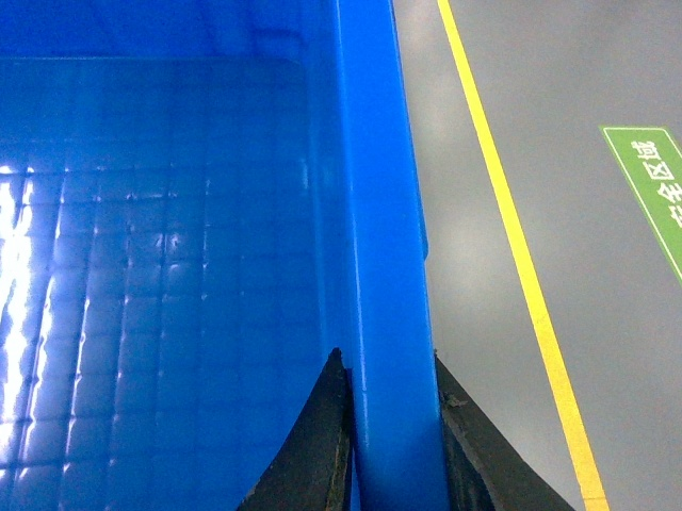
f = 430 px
Tell me: the spot at (484, 425) or the spot at (178, 389), which is nearer the camera?
[a] the spot at (178, 389)
[b] the spot at (484, 425)

[b] the spot at (484, 425)

closest to cam between the spot at (229, 110) and the spot at (260, 459)?
[a] the spot at (229, 110)
[b] the spot at (260, 459)

[b] the spot at (260, 459)

what is distance of the spot at (38, 466) to the camera
[a] 13.5 centimeters
[b] 20.7 centimeters

[b] 20.7 centimeters

How far is the spot at (92, 44) from where the picture was taken?
[a] 13.9 centimeters
[b] 27.3 centimeters
[c] 104.5 centimeters
[d] 53.4 centimeters

[b] 27.3 centimeters

